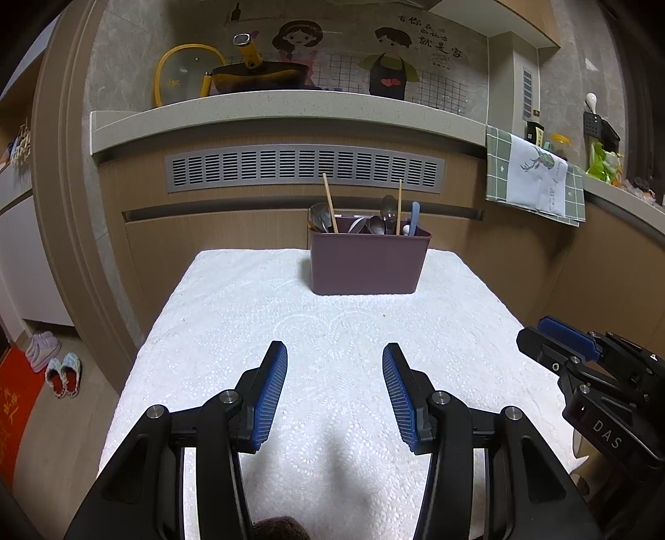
What's the 3D distance the spot at pixel (245,264) to the spot at pixel (363,468)? Reply in plain English.
=> 40.0 centimetres
For this image, is the spot at pixel (343,164) less than 89 centimetres away from the camera? Answer yes or no.
=> Yes
Which is the more distant of the spot at pixel (328,494) and the spot at pixel (168,273)? Reply in plain English.
=> The spot at pixel (168,273), I'd say.
